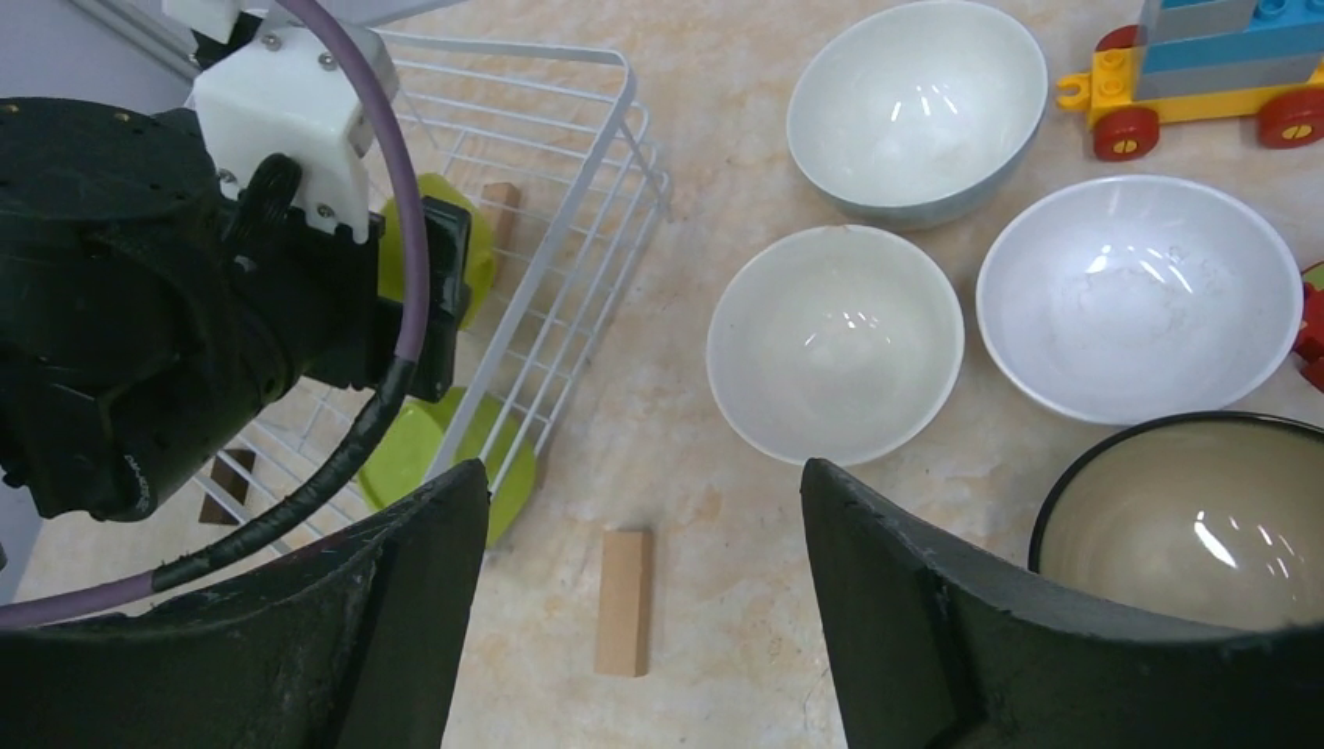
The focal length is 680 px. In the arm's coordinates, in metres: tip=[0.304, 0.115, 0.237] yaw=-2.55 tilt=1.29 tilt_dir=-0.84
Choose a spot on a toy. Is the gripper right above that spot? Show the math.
Toy: pixel (1220, 70)
Spot straight below the gripper: (835, 573)
Error right in the image ≈ 0.196 m
Error up in the image ≈ 0.198 m
Image right, in the arm's axes = (cos(yaw), sin(yaw)) = (cos(-2.55), sin(-2.55)) = (-0.830, -0.558)
Image up, in the arm's axes = (-sin(yaw), cos(yaw)) = (0.558, -0.830)
Move = error right × image right + error up × image up = 0.196 × (-0.830, -0.558) + 0.198 × (0.558, -0.830) = (-0.052, -0.274) m
Goal = tip + move = (0.304, 0.115) + (-0.052, -0.274) = (0.252, -0.159) m
Length of the move = √((-0.052)² + (-0.274)²) = 0.279 m
Lined up (within 0.02 m)? 0.279 ≥ 0.02, so no
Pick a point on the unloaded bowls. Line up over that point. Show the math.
Unloaded bowls: pixel (834, 345)
Spot straight below the gripper: (835, 573)
Error right in the image ≈ 0.012 m
Error up in the image ≈ 0.121 m
Image right, in the arm's axes = (cos(yaw), sin(yaw)) = (cos(-2.55), sin(-2.55)) = (-0.830, -0.558)
Image up, in the arm's axes = (-sin(yaw), cos(yaw)) = (0.558, -0.830)
Move = error right × image right + error up × image up = 0.012 × (-0.830, -0.558) + 0.121 × (0.558, -0.830) = (0.058, -0.107) m
Goal = tip + move = (0.304, 0.115) + (0.058, -0.107) = (0.362, 0.008) m
Length of the move = √(0.058² + (-0.107)²) = 0.122 m
Lined up to begin with (within 0.02 m)? 0.122 ≥ 0.02, so no
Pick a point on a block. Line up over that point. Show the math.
Block: pixel (625, 599)
Spot straight below the gripper: (835, 573)
Error right in the image ≈ -0.110 m
Error up in the image ≈ -0.010 m
Image right, in the arm's axes = (cos(yaw), sin(yaw)) = (cos(-2.55), sin(-2.55)) = (-0.830, -0.558)
Image up, in the arm's axes = (-sin(yaw), cos(yaw)) = (0.558, -0.830)
Move = error right × image right + error up × image up = -0.110 × (-0.830, -0.558) + (-0.010) × (0.558, -0.830) = (0.086, 0.070) m
Goal = tip + move = (0.304, 0.115) + (0.086, 0.070) = (0.390, 0.185) m
Length of the move = √(0.086² + 0.070²) = 0.111 m
Lined up to begin with (within 0.02 m)? 0.111 ≥ 0.02, so no
